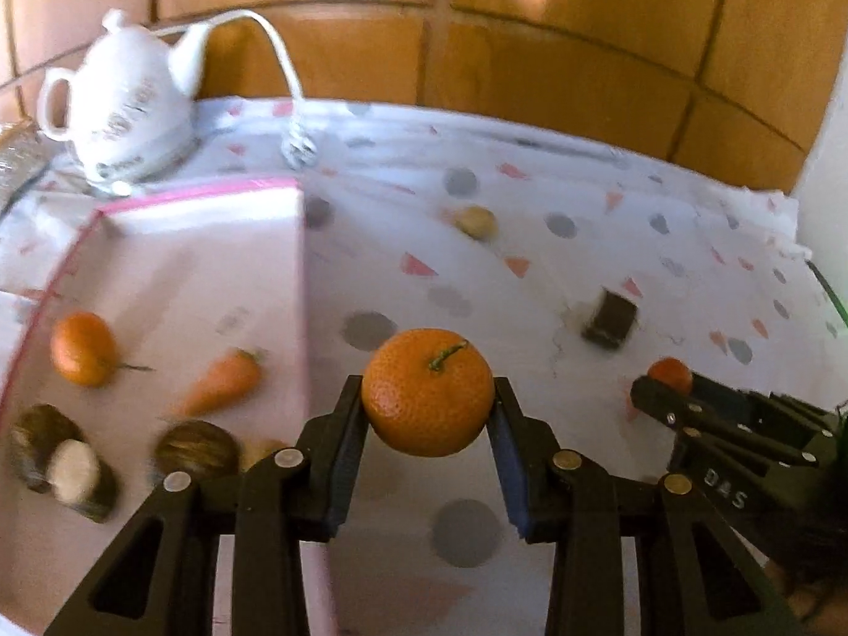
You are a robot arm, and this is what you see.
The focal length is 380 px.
pixel of the carrot = column 222, row 382
white kettle (x, y) = column 120, row 109
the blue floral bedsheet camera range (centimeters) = Can't see any blue floral bedsheet
orange position in the image = column 428, row 391
pink-rimmed tray in view = 1
